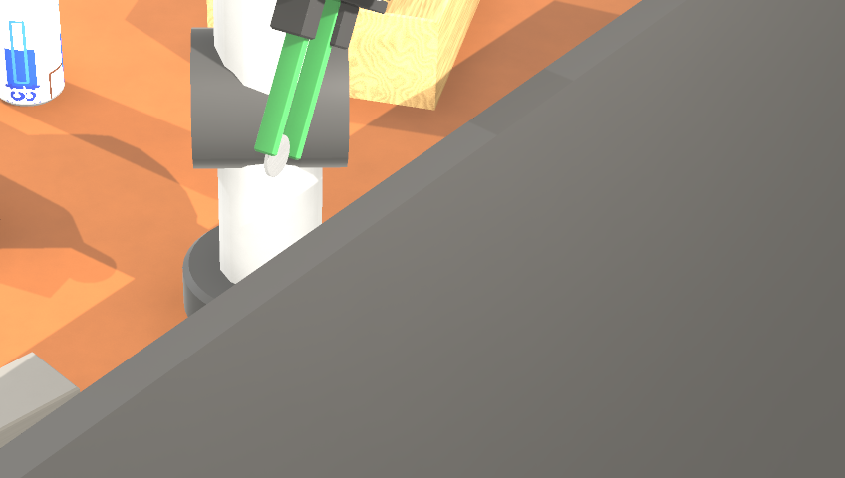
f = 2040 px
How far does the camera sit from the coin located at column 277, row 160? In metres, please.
0.91

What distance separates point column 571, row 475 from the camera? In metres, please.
1.36

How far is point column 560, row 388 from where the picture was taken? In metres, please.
1.29

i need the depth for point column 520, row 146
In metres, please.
1.11

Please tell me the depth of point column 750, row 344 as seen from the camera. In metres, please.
1.55

